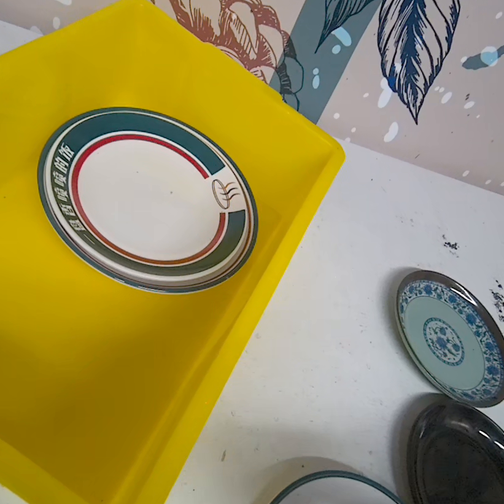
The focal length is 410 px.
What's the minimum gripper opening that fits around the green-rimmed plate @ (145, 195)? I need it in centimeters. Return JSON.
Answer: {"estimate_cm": 19.4}
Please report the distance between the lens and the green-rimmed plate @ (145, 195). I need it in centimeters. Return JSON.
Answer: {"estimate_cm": 38.1}
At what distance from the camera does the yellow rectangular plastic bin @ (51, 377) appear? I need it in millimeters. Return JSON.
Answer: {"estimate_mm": 292}
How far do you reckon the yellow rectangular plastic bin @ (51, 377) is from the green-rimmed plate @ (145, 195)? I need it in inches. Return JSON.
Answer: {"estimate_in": 6.9}
